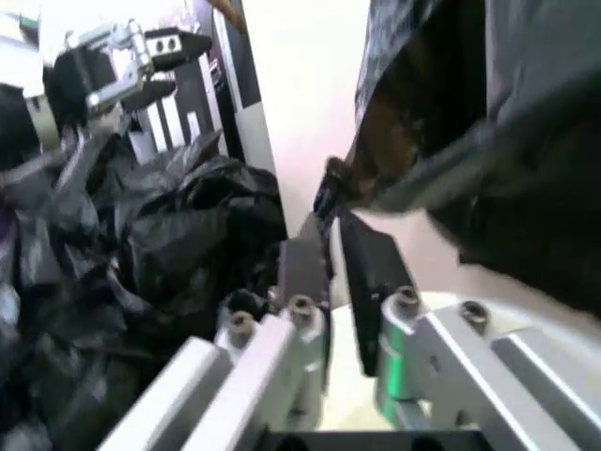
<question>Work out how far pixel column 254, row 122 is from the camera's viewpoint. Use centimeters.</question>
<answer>Maybe 107.8 cm.</answer>
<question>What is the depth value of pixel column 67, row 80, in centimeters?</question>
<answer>That's 22.3 cm.</answer>
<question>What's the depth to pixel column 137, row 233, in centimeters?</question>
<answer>64.8 cm, roughly.</answer>
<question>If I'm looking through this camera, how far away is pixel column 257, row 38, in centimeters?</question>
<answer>68.6 cm, roughly.</answer>
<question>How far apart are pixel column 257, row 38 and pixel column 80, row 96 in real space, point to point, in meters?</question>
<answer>I get 0.523 m.</answer>
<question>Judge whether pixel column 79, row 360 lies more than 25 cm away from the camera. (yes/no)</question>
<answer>Yes</answer>
